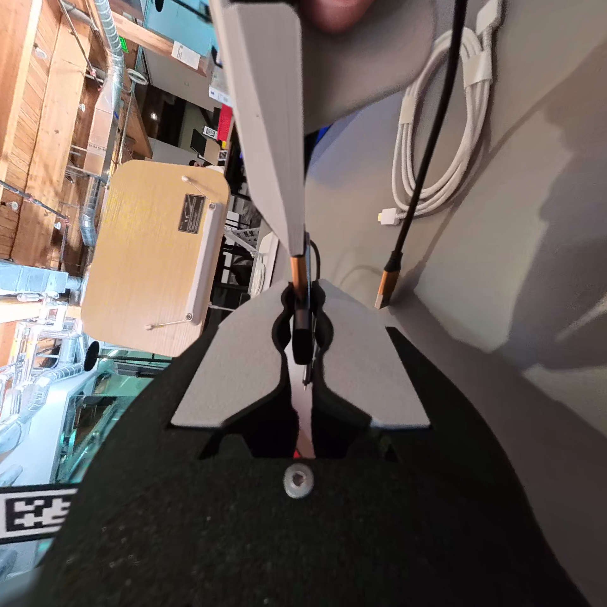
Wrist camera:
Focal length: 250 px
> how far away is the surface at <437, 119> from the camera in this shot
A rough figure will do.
13cm.
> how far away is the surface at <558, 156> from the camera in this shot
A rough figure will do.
11cm.
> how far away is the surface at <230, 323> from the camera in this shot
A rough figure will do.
10cm.
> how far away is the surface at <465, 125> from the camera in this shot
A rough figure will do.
16cm.
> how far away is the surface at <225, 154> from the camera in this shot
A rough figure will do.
401cm.
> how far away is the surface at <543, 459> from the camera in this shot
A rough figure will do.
10cm.
